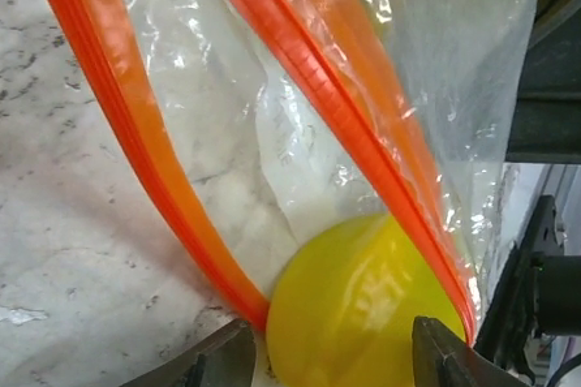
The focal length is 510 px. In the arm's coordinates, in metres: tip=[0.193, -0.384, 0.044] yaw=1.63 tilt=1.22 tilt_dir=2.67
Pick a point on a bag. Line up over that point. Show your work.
Bag: pixel (237, 124)
Where the gripper would land: (323, 328)
Error right in the image ≈ -0.009 m
Error up in the image ≈ 0.065 m
Image right, in the arm's axes = (cos(yaw), sin(yaw)) = (cos(1.63), sin(1.63)) = (-0.059, 0.998)
Image up, in the arm's axes = (-sin(yaw), cos(yaw)) = (-0.998, -0.059)
Move = error right × image right + error up × image up = -0.009 × (-0.059, 0.998) + 0.065 × (-0.998, -0.059) = (-0.064, -0.013) m
Target = tip + move = (0.193, -0.384) + (-0.064, -0.013) = (0.129, -0.397) m
Distance to move = √((-0.064)² + (-0.013)²) = 0.065 m
Lined up already (within 0.02 m)? 0.065 ≥ 0.02, so no
